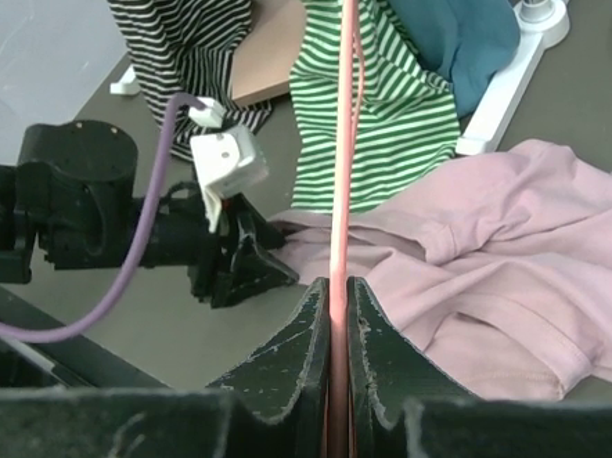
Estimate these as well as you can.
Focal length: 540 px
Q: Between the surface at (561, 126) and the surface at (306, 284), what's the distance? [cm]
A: 28.3 centimeters
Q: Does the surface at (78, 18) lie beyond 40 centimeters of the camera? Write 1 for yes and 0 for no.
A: 1
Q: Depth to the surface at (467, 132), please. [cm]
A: 50.7 centimeters
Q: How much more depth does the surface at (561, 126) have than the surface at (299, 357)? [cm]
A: 39.7 centimeters
